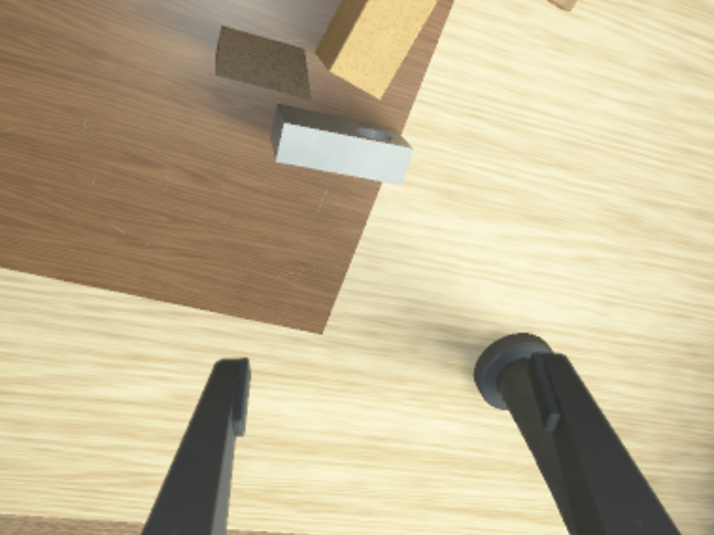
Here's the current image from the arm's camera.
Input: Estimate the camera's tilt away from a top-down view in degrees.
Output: around 30°
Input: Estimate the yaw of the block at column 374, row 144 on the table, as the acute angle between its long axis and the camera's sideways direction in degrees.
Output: around 15°
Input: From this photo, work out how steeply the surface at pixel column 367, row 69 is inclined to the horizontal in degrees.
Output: around 0°
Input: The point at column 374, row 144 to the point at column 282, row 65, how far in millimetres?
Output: around 91 mm
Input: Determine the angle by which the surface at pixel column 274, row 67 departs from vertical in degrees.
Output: around 14°
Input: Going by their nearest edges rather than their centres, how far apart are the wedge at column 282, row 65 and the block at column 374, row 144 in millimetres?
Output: around 26 mm
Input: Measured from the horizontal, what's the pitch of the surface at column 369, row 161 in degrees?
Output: around 0°
